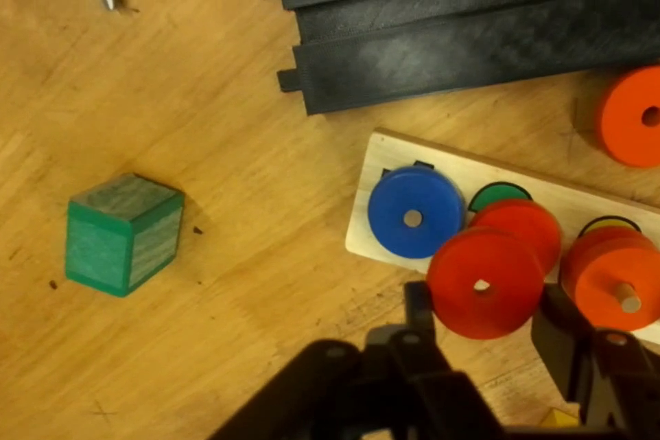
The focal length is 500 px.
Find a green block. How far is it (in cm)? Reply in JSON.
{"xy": [100, 247], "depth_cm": 20.0}
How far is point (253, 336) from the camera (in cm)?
26.0
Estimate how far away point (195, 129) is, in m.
0.218
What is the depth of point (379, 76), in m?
0.185
